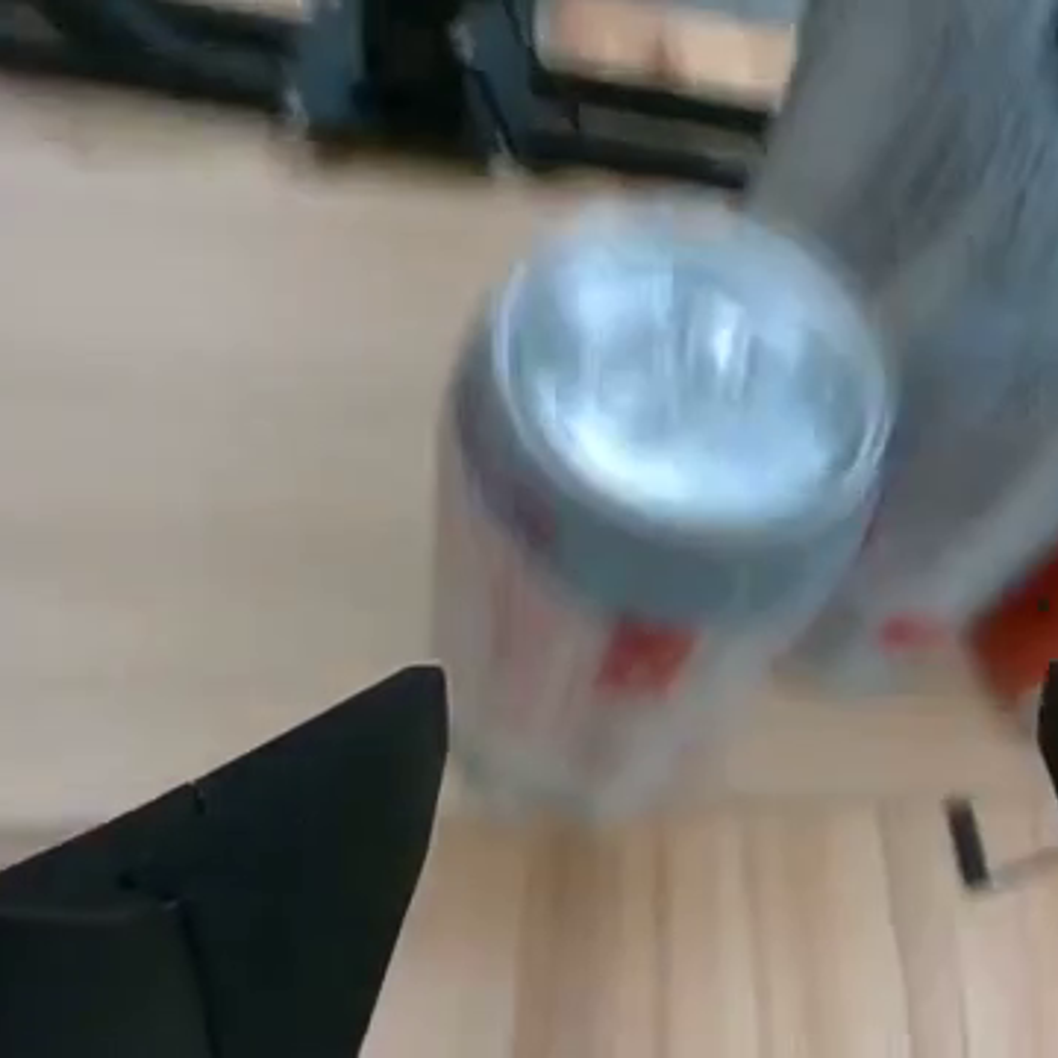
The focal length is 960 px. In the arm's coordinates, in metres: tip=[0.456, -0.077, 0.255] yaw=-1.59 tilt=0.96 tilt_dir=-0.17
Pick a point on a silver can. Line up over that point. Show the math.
Silver can: pixel (648, 504)
Spot straight below the gripper: (532, 1002)
Offset right in the picture ≈ -0.013 m, ignoring height (the point only appears right of the landing spot because of the viewpoint)
Offset up in the picture ≈ 0.027 m
Picture right, in the arm's axes = (cos(yaw), sin(yaw)) = (cos(-1.59), sin(-1.59)) = (-0.019, -1.000)
Picture up, in the arm's axes = (-sin(yaw), cos(yaw)) = (1.000, -0.019)
Move = offset right · picture right + offset up · picture up = -0.013 · (-0.019, -1.000) + 0.027 · (1.000, -0.019) = (0.027, 0.012) m
Target = tip + move = (0.456, -0.077) + (0.027, 0.012) = (0.483, -0.065) m
Distance to move = √(0.027² + 0.012²) = 0.030 m
Already lined up (within 0.02 m)? 0.030 ≥ 0.02, so no
